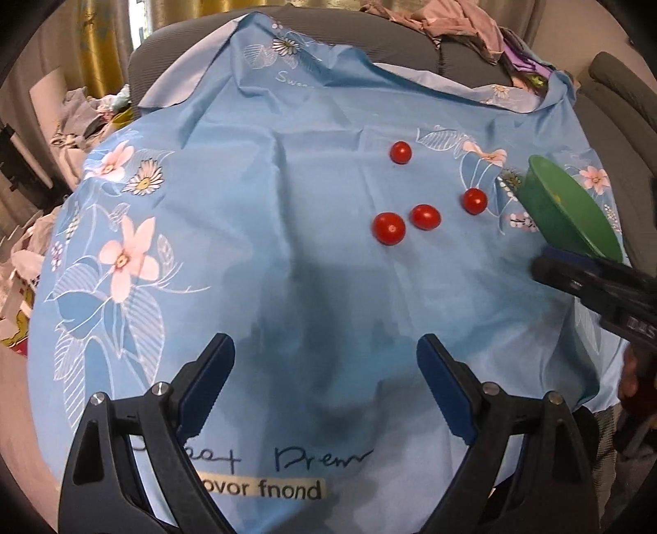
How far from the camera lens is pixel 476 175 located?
10.95 inches

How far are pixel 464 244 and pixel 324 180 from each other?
162 mm

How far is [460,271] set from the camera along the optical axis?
0.212 m

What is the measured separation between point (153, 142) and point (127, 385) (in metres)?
0.312

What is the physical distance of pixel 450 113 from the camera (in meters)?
0.418

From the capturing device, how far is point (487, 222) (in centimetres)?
25.3

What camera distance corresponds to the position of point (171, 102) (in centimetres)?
36.9

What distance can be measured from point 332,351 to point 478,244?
0.189 m

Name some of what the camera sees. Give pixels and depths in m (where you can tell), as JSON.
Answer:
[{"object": "cloth", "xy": [253, 229], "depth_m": 0.196}, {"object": "bowl", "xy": [564, 205]}]

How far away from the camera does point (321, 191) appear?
24.7 cm

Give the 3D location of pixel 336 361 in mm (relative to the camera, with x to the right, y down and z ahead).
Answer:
(4, 59, 152)

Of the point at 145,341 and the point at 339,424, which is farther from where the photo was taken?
the point at 145,341

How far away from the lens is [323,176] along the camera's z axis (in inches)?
10.29

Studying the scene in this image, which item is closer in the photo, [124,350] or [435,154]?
[124,350]

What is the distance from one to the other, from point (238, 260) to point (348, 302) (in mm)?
91

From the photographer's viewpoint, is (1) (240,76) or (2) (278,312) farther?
(1) (240,76)

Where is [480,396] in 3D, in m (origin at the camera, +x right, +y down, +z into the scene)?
(0.050, 0.042, 0.064)

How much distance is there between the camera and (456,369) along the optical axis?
80 mm
